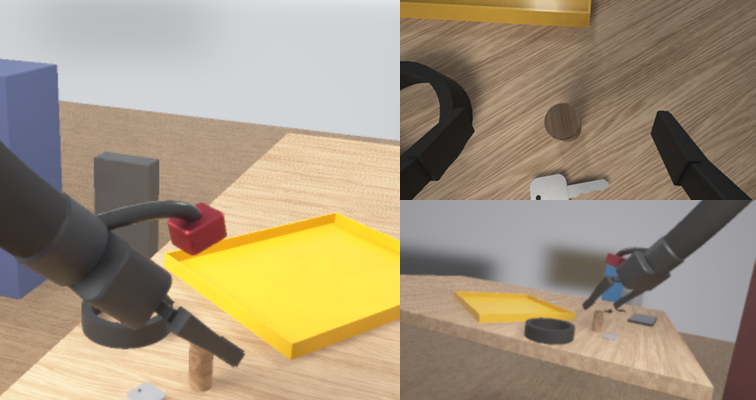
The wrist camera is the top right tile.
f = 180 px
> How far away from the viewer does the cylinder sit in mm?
101mm
